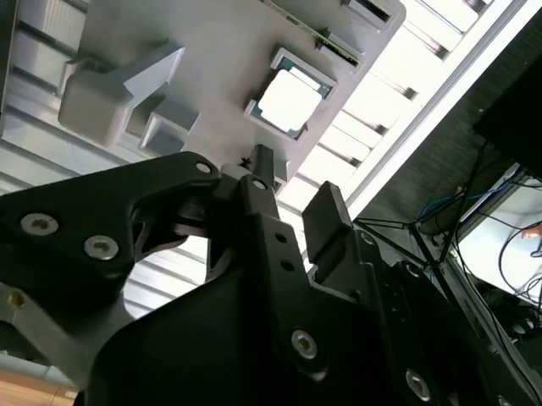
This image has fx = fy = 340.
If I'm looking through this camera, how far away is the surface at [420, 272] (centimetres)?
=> Somewhere near 11.5 cm.
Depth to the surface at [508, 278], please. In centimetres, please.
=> That's 137.8 cm.
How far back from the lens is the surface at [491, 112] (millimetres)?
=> Somewhere near 1115 mm.
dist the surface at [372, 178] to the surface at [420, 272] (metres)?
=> My estimate is 0.243 m.
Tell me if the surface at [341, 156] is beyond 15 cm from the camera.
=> yes
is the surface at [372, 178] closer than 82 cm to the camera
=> yes
